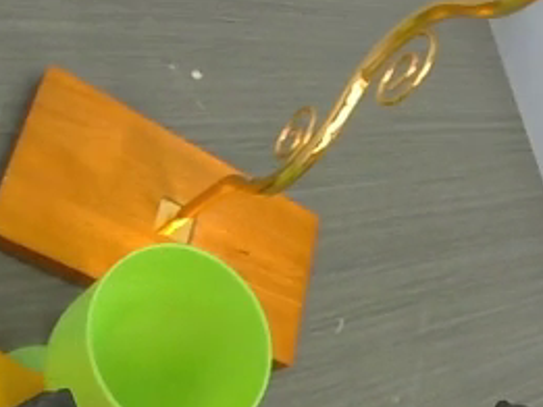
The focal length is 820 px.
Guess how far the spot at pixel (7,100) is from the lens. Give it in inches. approx. 20.1 inches
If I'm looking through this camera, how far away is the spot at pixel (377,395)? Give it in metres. approx. 0.594 metres
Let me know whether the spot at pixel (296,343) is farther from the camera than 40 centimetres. yes
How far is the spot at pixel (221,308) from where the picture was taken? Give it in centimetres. approx. 36.1 centimetres
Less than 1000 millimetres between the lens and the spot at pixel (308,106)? yes
